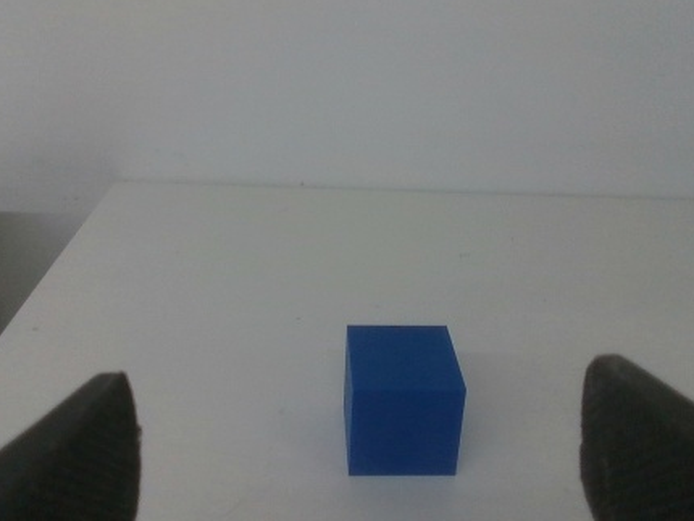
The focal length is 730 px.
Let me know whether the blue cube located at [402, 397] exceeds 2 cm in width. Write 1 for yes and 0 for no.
1
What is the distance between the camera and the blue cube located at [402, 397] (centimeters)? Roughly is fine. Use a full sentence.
Seen from the camera, the blue cube located at [402, 397] lies at a depth of 32 cm.
